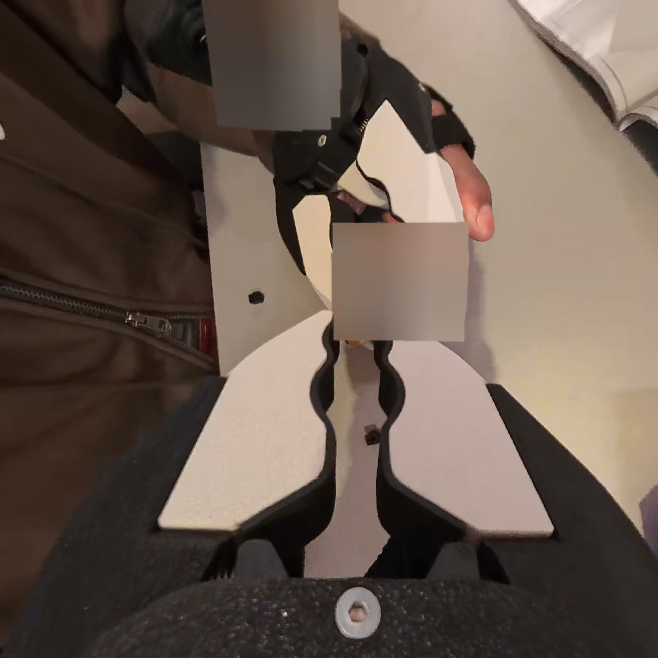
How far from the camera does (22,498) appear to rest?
9.27 inches

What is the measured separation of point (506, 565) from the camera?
5.6 cm

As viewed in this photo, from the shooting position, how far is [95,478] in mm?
271

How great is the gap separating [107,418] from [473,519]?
0.286 meters

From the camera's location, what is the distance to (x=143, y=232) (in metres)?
0.334

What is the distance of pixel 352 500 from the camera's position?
298 mm

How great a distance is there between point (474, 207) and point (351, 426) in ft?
0.642

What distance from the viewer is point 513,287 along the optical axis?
26.7 centimetres

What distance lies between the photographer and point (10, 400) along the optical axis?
23.9 centimetres

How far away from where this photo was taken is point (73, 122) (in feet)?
1.035

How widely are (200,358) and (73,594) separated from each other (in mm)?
315

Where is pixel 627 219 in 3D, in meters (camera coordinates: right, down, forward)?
(0.196, -0.071, 0.243)

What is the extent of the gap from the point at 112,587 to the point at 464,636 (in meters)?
0.049

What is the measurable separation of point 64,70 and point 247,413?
0.360 meters

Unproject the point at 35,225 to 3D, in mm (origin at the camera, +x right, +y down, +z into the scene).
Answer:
(-185, -65, 266)

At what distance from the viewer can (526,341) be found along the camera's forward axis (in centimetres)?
26.0

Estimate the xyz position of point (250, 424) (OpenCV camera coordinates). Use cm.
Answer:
(-1.6, 2.0, 8.3)
